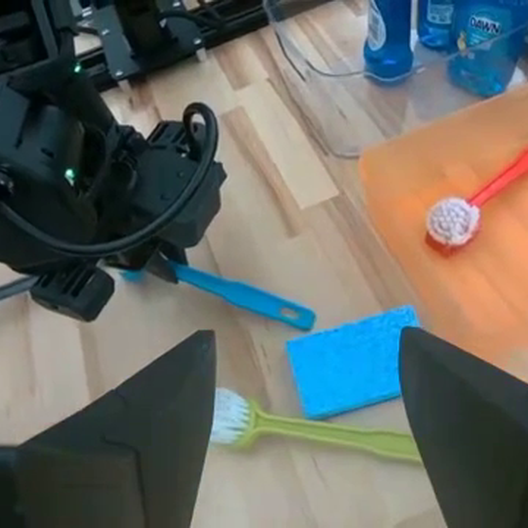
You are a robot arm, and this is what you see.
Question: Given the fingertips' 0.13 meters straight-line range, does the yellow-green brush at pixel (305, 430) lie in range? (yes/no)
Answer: No

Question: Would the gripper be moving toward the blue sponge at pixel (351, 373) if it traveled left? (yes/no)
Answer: No

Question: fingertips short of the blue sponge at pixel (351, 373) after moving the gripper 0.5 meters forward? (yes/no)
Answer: No

